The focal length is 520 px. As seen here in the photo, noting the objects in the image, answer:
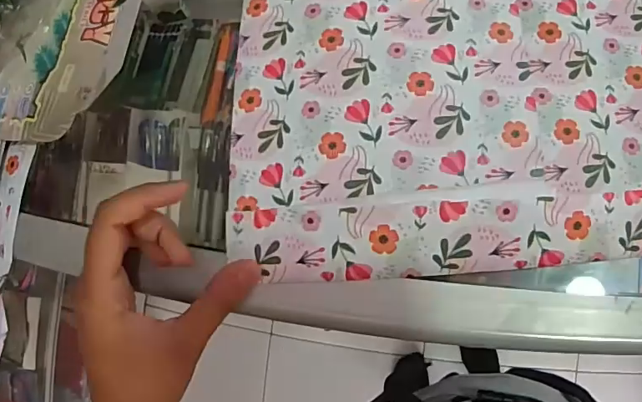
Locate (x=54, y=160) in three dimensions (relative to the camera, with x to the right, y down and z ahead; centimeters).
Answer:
(-30.3, -4.1, 52.1)

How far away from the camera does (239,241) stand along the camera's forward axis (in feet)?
0.84

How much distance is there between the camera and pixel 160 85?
1.772 ft

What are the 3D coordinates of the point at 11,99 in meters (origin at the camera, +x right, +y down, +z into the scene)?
(-0.217, -0.064, 0.303)

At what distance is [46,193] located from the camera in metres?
0.52

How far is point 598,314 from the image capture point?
214mm

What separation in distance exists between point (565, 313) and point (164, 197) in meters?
0.19

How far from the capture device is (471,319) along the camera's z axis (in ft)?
0.75

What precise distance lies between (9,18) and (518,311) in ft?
1.19

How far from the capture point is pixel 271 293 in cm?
25.1

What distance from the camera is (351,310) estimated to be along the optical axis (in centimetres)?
24.4

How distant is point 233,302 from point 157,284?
46 millimetres

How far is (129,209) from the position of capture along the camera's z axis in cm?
21.9

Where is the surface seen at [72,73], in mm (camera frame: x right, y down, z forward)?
(-167, -79, 304)

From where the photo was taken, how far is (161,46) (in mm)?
552
